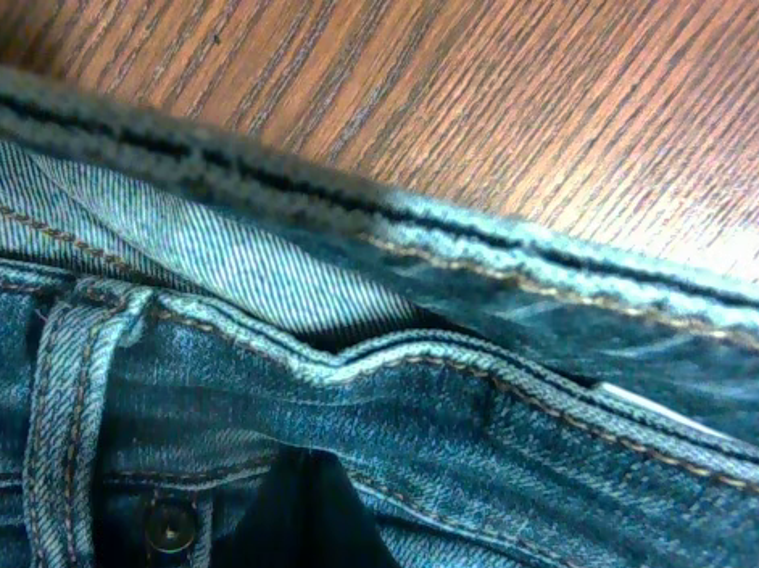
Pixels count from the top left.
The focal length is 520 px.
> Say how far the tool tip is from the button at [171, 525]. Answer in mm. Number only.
29
